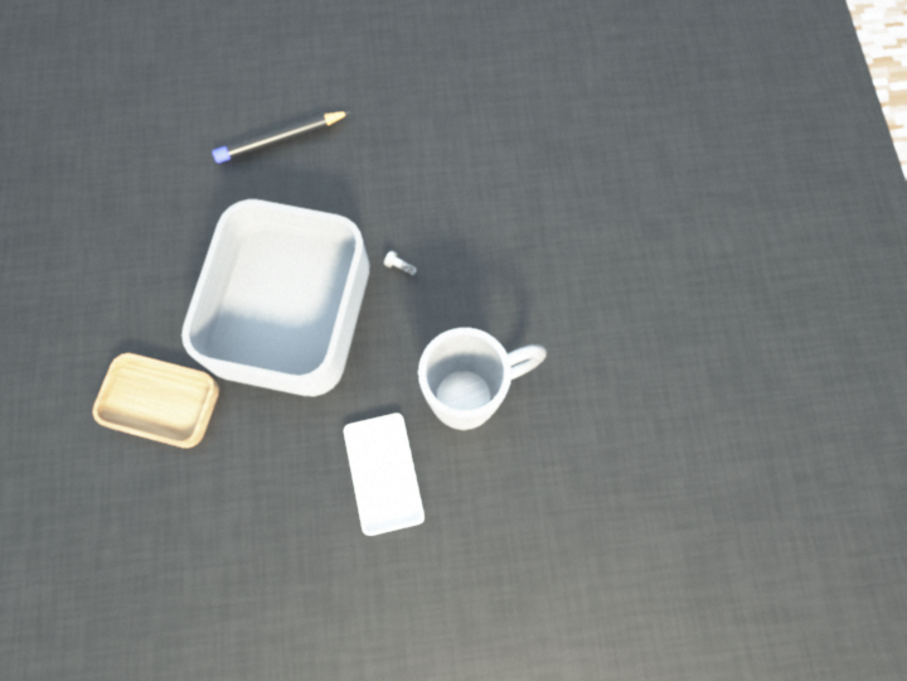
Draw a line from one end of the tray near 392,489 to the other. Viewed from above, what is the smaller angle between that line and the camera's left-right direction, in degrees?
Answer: 77 degrees
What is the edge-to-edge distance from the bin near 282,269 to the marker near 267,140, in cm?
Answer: 8.2 cm
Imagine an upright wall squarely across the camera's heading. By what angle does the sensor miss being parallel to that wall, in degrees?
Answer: 73 degrees
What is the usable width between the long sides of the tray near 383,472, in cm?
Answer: 5.0 cm
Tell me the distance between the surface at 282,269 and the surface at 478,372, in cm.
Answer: 21.6 cm
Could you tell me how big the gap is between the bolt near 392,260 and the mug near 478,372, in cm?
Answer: 9.8 cm
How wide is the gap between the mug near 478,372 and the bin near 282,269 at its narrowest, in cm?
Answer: 8.1 cm
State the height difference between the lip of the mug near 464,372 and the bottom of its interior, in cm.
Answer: 9.3 cm
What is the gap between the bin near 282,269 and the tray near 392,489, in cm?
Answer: 4.0 cm
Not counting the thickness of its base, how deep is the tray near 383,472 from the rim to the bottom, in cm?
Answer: 0.8 cm
